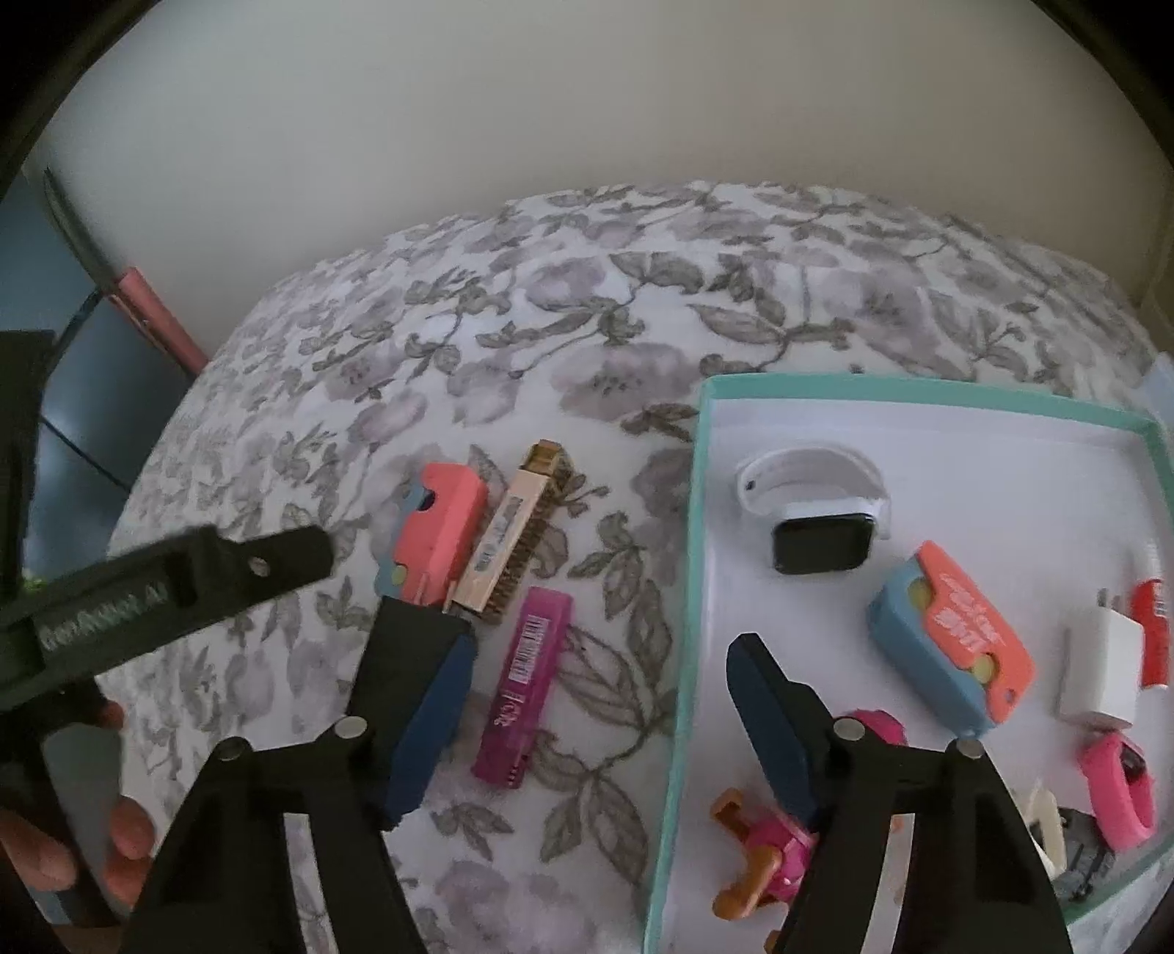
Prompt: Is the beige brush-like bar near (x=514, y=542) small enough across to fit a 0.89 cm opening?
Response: no

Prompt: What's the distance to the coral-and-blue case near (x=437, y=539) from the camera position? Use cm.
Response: approximately 18.8 cm

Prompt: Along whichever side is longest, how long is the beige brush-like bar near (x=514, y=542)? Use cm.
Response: approximately 8.0 cm

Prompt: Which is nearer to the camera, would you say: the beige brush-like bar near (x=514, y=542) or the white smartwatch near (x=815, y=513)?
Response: the white smartwatch

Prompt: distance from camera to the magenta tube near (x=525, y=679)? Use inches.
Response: approximately 6.3 in

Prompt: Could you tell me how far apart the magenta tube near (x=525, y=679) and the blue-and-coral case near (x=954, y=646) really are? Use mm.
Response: approximately 154 mm

